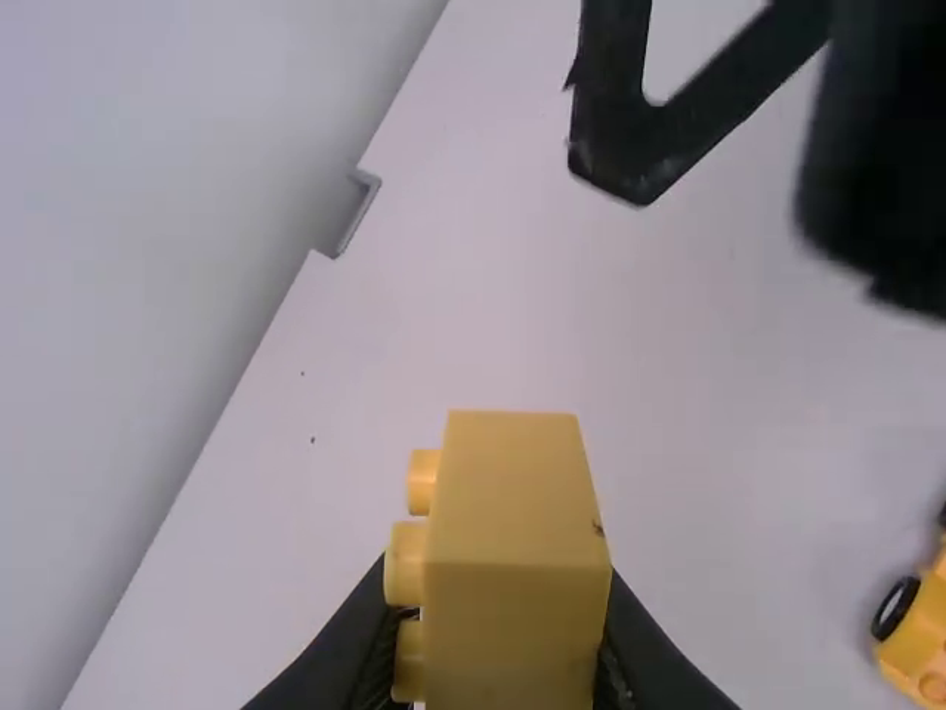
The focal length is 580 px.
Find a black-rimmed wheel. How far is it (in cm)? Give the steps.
Location: (897, 599)
Opposite edges: (876, 638), (912, 577)
Apparent span = √((912 − 876)² + (638 − 577)²) = 71 px
Actual span ≈ 2.6 cm
Distance from the camera = focal length × actual span ÷ apparent span = 580 × 2.6 ÷ 71 = 21.2 cm
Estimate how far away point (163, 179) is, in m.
0.346
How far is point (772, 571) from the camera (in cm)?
24.2
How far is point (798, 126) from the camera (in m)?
0.281
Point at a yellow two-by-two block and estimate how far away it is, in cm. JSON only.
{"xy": [504, 568], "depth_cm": 5.8}
